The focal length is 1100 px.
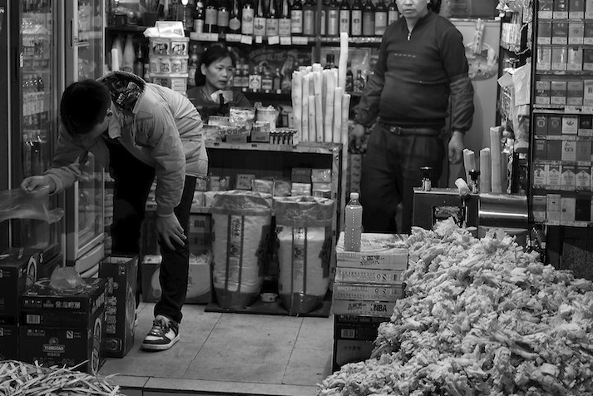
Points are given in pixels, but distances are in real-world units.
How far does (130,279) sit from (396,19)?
380 cm

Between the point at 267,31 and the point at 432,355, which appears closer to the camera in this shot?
the point at 432,355

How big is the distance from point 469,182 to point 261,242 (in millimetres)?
1390

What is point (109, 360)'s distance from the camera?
5937 mm

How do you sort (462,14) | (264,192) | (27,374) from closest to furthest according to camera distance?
(27,374)
(264,192)
(462,14)

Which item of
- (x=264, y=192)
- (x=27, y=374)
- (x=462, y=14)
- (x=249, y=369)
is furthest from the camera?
(x=462, y=14)

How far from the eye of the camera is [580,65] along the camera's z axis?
5.98 m

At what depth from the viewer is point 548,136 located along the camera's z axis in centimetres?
608

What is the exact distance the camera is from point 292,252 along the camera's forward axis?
699cm

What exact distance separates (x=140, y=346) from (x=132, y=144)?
121 centimetres

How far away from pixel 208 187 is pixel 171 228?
1.78m

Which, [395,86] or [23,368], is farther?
[395,86]

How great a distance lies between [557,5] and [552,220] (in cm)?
119

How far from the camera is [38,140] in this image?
6577mm

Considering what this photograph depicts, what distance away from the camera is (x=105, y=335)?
592cm

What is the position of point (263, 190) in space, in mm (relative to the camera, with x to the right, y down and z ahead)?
(-227, -54, 7483)

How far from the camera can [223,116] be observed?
8041 millimetres

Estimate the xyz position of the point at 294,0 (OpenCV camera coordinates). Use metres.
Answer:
(-0.01, -1.67, 9.29)

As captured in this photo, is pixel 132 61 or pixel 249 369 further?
pixel 132 61

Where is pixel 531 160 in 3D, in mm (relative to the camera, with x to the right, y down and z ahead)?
(1308, -210, 6107)

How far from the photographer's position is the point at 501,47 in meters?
8.41

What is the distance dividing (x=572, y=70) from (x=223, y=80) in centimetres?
302

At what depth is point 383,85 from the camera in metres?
8.43
